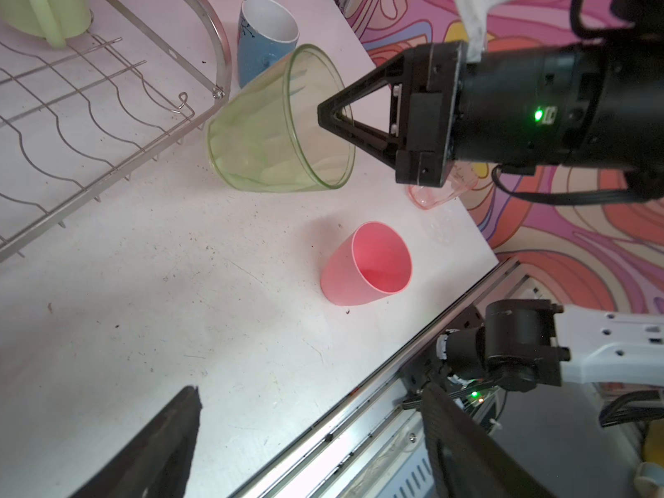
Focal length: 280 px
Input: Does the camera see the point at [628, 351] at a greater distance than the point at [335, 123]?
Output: yes
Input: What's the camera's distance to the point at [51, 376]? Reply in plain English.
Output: That's 219 millimetres.
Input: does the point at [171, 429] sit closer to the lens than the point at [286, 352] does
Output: yes
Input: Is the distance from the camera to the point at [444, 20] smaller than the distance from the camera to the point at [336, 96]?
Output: no
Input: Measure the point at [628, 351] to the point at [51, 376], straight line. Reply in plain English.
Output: They're about 505 millimetres apart.
